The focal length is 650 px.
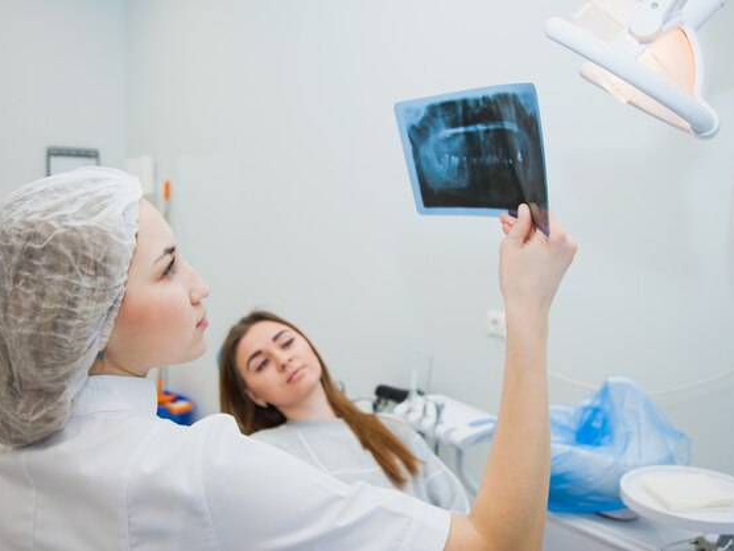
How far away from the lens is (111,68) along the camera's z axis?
389cm

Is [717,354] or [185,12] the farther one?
[185,12]

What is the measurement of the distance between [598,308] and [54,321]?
55.5 inches

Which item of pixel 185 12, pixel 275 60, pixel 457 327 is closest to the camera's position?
pixel 457 327

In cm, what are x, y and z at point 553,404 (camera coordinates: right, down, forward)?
(54, 38, 189)

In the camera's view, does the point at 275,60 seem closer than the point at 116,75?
Yes

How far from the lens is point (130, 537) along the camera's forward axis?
790 mm

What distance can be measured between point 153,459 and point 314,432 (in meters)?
0.94

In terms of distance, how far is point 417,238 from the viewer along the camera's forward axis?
221 centimetres

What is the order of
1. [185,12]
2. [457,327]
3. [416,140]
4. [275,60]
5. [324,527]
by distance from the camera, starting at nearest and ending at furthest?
1. [324,527]
2. [416,140]
3. [457,327]
4. [275,60]
5. [185,12]

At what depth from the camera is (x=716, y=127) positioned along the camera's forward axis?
1102 mm

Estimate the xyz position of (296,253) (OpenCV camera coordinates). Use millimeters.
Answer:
(-297, -94, 2735)

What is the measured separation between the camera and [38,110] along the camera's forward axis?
3662 mm

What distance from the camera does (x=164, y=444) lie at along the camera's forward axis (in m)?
0.82

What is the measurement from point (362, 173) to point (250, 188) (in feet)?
2.53

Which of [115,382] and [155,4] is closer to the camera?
[115,382]

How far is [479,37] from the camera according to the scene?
1.97 metres

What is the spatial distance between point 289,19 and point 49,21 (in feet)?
5.97

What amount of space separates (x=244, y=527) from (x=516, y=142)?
2.31 ft

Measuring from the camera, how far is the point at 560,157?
1830 mm

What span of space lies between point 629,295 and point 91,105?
3306 millimetres

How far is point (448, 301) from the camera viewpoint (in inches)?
84.4

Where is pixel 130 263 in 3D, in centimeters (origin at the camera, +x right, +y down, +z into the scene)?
(-32, -2, 88)
